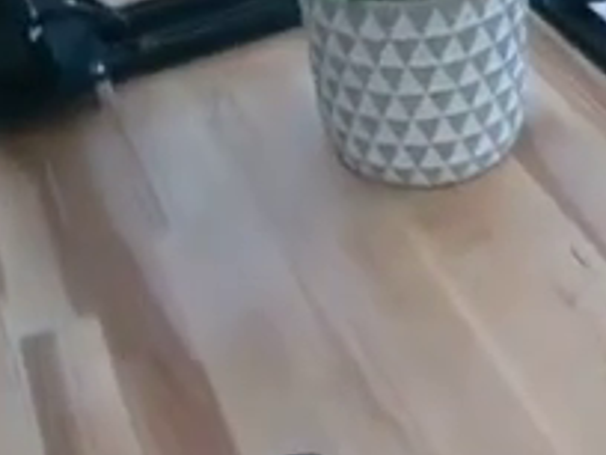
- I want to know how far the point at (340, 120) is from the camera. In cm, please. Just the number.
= 58.4
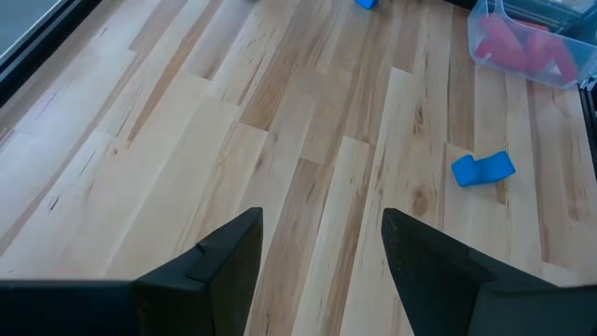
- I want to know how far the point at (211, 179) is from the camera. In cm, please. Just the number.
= 32.3
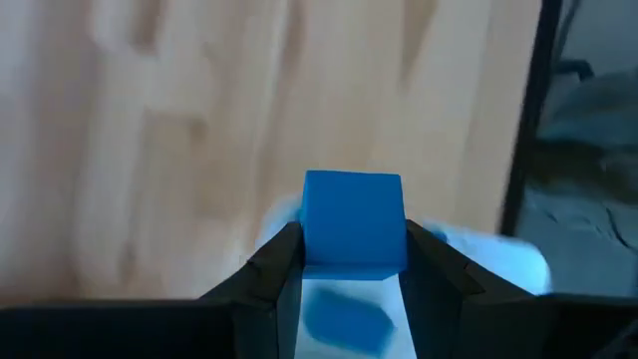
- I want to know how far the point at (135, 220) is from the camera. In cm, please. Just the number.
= 24.2
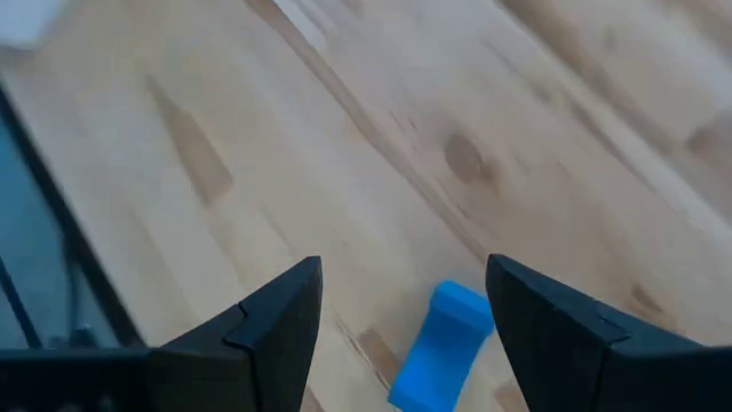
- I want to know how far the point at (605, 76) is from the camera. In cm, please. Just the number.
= 18.2
